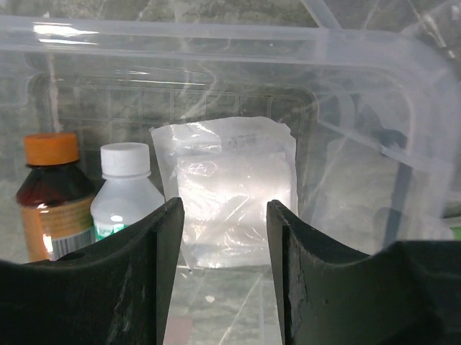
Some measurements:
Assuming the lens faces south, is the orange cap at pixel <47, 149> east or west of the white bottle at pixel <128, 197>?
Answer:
East.
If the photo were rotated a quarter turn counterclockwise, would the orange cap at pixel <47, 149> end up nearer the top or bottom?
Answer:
Bottom.
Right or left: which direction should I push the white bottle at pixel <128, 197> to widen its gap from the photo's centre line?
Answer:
Left.
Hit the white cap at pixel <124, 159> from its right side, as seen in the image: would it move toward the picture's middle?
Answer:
No.
